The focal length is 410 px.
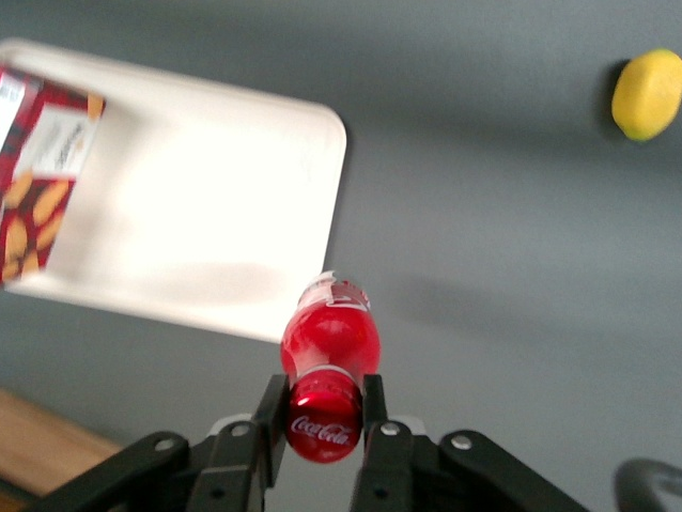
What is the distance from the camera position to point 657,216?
1.474 ft

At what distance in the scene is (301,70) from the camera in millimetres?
424

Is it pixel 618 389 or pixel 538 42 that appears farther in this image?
pixel 618 389

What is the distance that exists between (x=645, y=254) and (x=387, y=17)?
385 millimetres

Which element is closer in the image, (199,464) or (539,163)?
(199,464)

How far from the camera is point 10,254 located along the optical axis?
408mm

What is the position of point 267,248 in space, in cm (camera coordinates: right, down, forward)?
(-8.1, -0.8, 46.0)

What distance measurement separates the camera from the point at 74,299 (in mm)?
479

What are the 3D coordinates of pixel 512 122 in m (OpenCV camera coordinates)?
(0.181, -0.142, 0.431)

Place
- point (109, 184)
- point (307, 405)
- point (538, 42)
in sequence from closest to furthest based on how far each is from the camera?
point (307, 405) → point (538, 42) → point (109, 184)

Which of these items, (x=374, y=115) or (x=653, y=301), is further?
(x=653, y=301)

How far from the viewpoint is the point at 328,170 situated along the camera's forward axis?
1.450 feet

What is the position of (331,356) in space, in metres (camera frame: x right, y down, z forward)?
(-0.004, 0.040, 0.166)

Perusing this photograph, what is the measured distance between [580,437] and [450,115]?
0.423 metres

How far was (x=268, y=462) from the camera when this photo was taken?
12.4 centimetres

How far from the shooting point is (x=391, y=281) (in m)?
0.468

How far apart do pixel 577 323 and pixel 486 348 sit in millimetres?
110

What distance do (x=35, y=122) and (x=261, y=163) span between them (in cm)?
20.0

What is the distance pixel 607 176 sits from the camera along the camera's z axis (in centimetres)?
44.1

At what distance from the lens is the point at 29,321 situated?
1.592 ft

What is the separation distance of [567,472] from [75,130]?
690mm

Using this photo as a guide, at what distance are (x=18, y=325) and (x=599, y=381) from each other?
0.696 metres

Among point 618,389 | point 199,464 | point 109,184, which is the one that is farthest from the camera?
point 618,389
